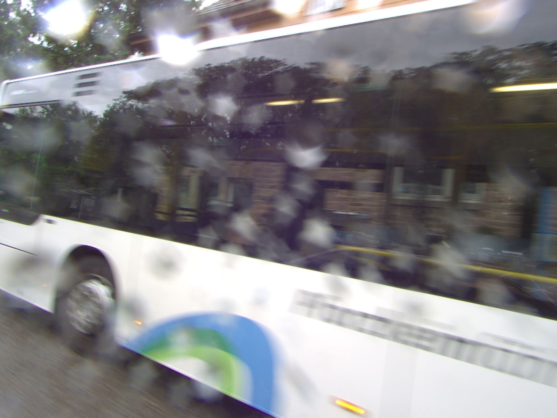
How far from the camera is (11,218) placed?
408 cm

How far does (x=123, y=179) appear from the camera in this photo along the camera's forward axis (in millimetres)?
3508

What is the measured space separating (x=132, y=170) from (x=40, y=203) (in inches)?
35.6

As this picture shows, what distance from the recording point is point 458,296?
3.76 metres

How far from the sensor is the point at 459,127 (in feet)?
7.08

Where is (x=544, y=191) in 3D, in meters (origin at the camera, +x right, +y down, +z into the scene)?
(2.73, -0.17, 3.52)

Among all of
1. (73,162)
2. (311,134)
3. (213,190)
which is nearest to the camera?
(311,134)

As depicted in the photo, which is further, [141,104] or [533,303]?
[533,303]

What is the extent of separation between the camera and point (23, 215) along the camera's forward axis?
11.8ft

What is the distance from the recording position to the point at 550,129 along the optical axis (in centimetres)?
225

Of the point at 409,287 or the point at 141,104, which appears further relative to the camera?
the point at 409,287

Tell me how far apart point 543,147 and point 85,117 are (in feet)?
15.3

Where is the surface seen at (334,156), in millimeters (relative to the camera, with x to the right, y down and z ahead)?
(687, -619, 4232)

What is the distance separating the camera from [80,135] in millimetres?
3772

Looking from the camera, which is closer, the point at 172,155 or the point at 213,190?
the point at 172,155

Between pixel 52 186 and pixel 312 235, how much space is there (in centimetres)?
283

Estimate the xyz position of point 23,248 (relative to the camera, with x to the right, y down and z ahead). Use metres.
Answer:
(-2.77, 0.42, 3.73)

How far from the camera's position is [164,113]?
9.62ft

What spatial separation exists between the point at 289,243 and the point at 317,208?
31 centimetres

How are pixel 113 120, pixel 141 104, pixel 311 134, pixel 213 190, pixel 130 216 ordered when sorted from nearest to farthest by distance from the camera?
pixel 311 134
pixel 141 104
pixel 130 216
pixel 113 120
pixel 213 190

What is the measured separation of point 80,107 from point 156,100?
1307mm

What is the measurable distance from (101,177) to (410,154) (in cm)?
346

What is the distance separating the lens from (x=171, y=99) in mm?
3114
